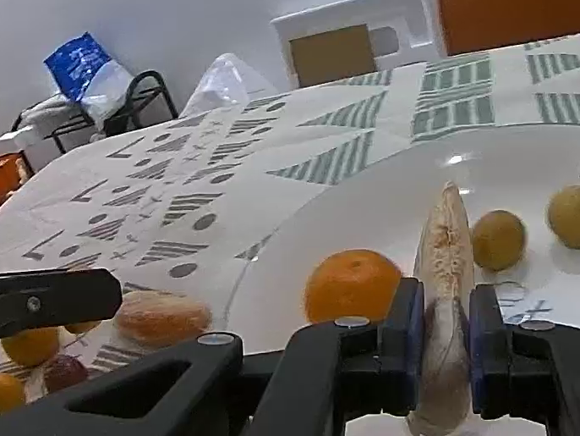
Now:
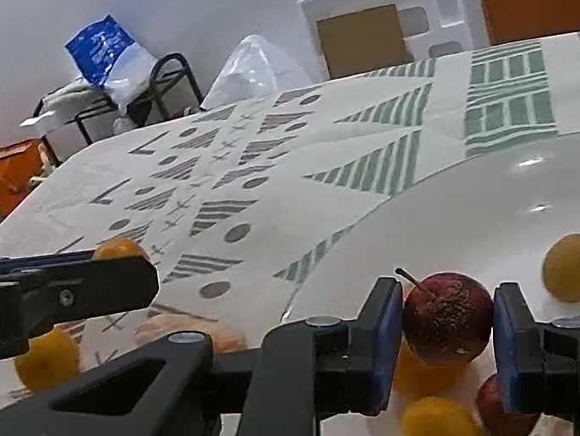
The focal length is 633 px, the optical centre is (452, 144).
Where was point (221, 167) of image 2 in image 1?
[192, 166]
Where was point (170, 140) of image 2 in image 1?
[145, 145]
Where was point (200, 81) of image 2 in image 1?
[175, 98]
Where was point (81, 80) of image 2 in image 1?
[59, 96]
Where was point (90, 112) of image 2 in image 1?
[67, 127]
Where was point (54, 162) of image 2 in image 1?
[31, 174]
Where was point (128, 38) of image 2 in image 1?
[105, 55]
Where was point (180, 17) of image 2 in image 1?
[156, 35]
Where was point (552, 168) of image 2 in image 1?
[480, 156]
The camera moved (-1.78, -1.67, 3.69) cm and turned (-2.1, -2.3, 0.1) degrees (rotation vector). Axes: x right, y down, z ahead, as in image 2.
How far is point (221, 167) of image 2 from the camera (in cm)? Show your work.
In image 1: (192, 166)
Lens distortion: too large to triangulate
Estimated depth ≈ 46.2 cm
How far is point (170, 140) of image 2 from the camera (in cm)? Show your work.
In image 1: (145, 145)
Lens distortion: too large to triangulate
Estimated depth ≈ 54.7 cm
